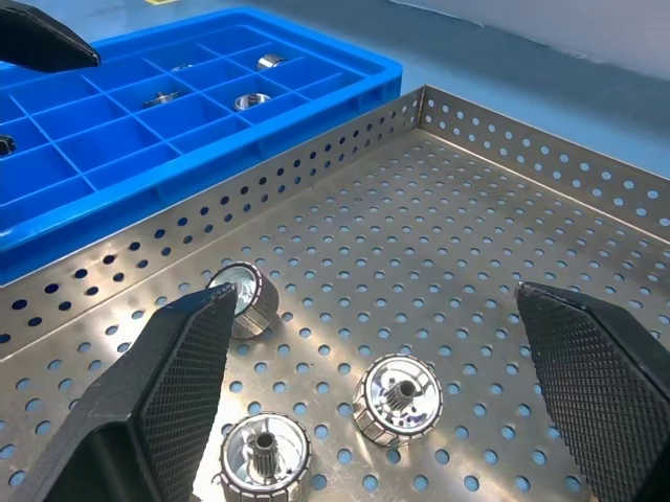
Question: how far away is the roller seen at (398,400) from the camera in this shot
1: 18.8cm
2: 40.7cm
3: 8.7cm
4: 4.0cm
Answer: 1: 18.8cm

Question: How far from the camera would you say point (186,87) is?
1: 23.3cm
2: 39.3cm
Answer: 2: 39.3cm

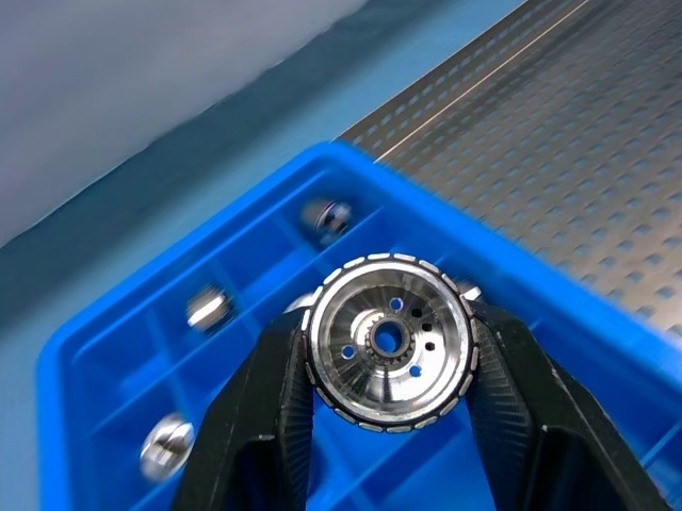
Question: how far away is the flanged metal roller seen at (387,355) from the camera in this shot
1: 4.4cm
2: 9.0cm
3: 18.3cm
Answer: 2: 9.0cm

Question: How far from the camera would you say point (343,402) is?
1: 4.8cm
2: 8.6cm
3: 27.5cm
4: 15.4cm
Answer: 2: 8.6cm

